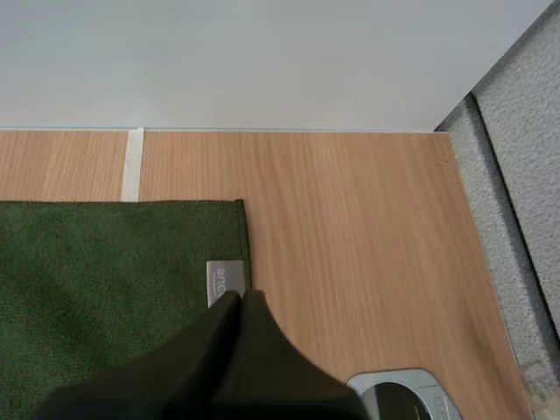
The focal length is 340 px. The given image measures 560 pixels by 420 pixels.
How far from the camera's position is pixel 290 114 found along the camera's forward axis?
27.4cm

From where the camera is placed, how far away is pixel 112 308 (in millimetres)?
219

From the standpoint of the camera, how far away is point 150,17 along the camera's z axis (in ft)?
0.60

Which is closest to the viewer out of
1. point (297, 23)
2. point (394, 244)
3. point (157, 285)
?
point (297, 23)

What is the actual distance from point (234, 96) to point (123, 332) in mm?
180

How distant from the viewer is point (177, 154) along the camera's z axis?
26.5cm

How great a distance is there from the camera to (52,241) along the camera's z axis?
0.748 ft

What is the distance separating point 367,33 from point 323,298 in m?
0.18

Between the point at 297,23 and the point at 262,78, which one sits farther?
the point at 262,78

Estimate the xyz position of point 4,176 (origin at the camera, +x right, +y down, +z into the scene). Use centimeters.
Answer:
(-20.0, -2.7, 24.1)

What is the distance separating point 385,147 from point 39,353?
290 millimetres

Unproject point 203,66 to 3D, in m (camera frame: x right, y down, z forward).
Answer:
(-0.053, -0.097, 0.222)

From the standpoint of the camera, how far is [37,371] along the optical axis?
0.20 meters

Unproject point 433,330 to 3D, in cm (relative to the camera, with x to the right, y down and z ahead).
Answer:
(10.8, 8.5, 24.4)

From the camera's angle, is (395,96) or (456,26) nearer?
(456,26)

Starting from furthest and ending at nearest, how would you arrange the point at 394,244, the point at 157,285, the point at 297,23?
the point at 394,244 → the point at 157,285 → the point at 297,23

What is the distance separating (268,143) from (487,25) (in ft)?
0.55

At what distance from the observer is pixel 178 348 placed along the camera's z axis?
0.233 feet

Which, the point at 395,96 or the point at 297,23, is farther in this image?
the point at 395,96

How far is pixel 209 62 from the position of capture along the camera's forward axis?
0.719 ft

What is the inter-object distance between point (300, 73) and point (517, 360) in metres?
0.26

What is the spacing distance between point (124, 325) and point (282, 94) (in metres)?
0.19

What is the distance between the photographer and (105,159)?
255 millimetres
